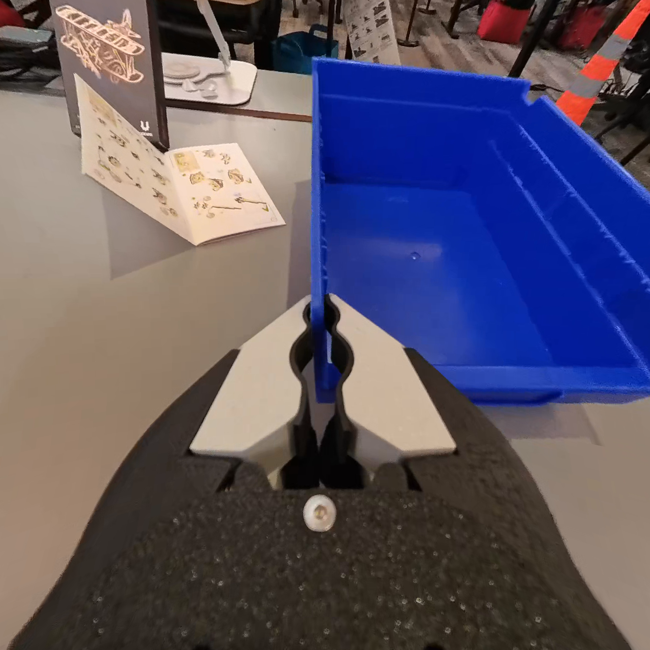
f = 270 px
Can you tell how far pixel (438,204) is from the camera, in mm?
Looks like 316 mm.
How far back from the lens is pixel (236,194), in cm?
It's about 29.4 cm away.
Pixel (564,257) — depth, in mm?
Estimated at 213 mm.
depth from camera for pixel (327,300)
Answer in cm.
Looks like 12.5 cm.
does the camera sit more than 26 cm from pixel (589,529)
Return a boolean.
false
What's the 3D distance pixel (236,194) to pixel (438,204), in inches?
I'd say 9.0 in.
